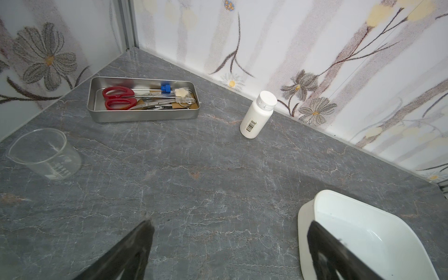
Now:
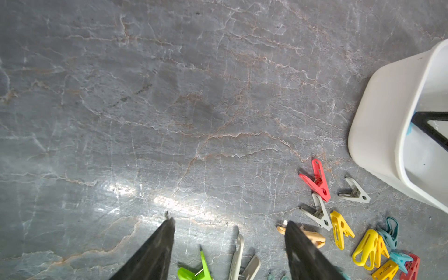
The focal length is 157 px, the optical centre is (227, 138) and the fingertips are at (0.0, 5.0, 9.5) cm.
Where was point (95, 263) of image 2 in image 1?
out of view
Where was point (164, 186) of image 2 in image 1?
out of view
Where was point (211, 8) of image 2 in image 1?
[177, 213]
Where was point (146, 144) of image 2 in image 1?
out of view
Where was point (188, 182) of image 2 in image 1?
out of view
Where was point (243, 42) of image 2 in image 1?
[199, 226]
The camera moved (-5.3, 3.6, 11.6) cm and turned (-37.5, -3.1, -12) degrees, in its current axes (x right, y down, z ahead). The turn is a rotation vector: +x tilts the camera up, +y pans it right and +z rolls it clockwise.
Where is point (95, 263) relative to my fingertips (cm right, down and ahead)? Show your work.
In image 1: out of view, so can't triangulate
Depth by eye ≈ 13.5 cm
Right of the camera ≈ -11.5 cm
Down from the camera ≈ 10.1 cm
Offset = (right, down, depth) - fingertips = (-11.5, 10.1, 13.5) - (0.0, 5.0, 9.5) = (-11.5, 5.1, 4.0) cm
If I closed now, would that point be between the fingertips? no
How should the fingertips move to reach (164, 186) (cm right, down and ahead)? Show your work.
In image 1: out of view, so can't triangulate
Depth by eye ≈ 14.7 cm
Right of the camera ≈ -5.9 cm
Down from the camera ≈ 4.2 cm
Offset = (right, down, depth) - fingertips = (-5.9, 4.2, 14.7) - (0.0, 5.0, 9.5) = (-5.9, -0.8, 5.2) cm
If I closed now, would that point be between the fingertips? no
